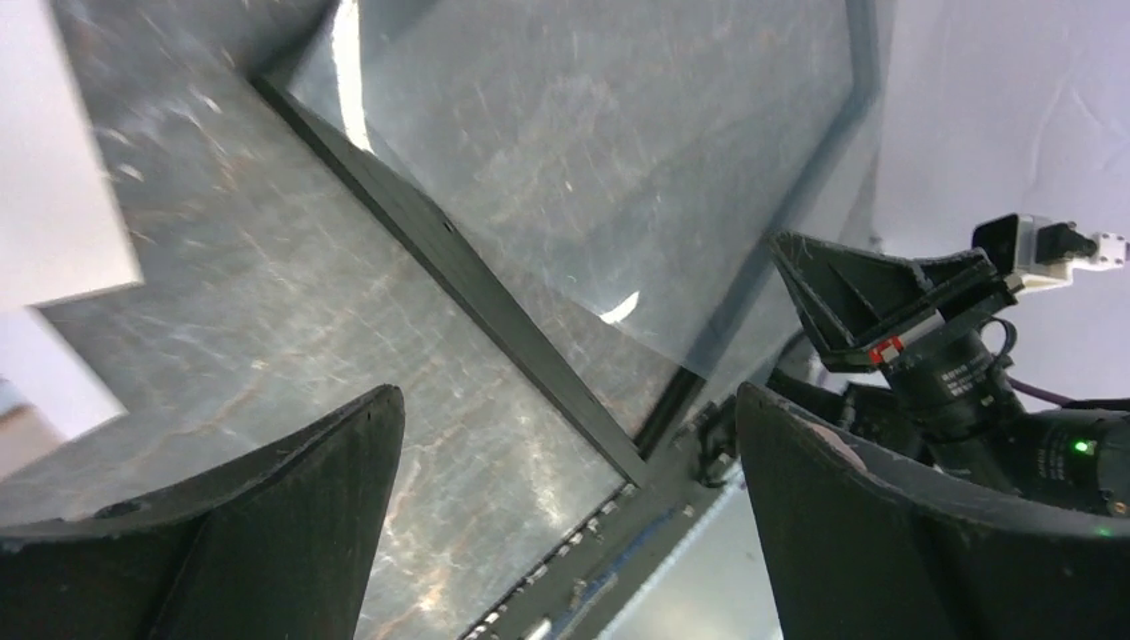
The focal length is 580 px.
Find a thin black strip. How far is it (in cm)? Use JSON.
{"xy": [413, 219], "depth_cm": 24.2}
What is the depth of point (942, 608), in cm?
6.5
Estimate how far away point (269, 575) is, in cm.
8.3
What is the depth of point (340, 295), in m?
0.227
